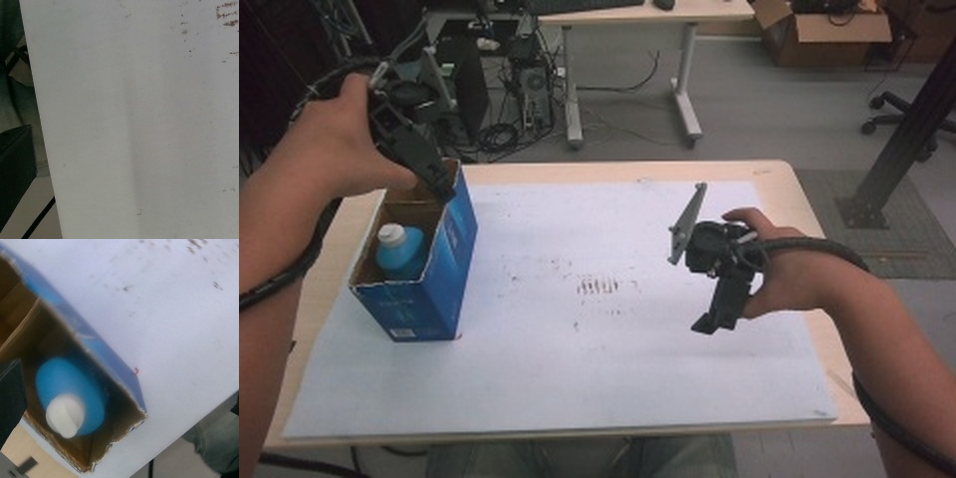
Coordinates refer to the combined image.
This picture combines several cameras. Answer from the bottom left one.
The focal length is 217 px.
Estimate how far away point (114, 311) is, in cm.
35.4
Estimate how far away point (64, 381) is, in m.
0.203
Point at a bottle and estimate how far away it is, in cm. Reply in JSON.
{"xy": [70, 396], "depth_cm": 18.6}
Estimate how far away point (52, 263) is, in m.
0.345
